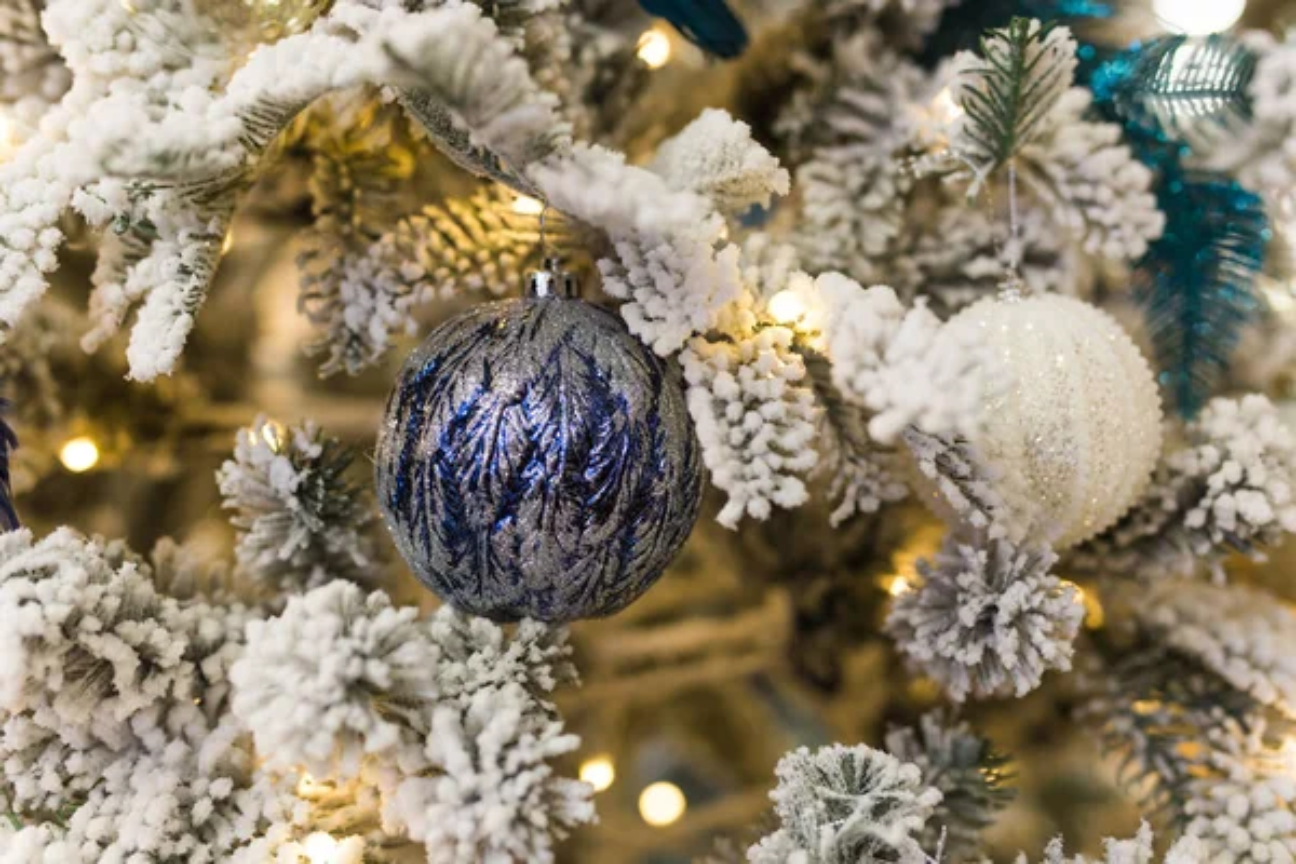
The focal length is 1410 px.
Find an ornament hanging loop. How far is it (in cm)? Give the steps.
Position in the image: (1014, 245)
Edges: (1014, 160), (1014, 299)
Span in pixels = 299 − 160 = 139 px
True span ≈ 4.3 cm
Depth = focal length × true span ÷ span in pixels = 1410 × 4.3 ÷ 139 = 43.6 cm
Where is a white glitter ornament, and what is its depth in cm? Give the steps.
Position in the image: (1063, 415)
Edges: (1040, 297), (1087, 538)
Span in pixels = √((1087 − 1040)² + (538 − 297)²) = 246 px
True span ≈ 7.2 cm
Depth = focal length × true span ÷ span in pixels = 1410 × 7.2 ÷ 246 = 41.3 cm
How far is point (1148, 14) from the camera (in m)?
0.473
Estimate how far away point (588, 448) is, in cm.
37.7
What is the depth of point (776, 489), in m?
0.370
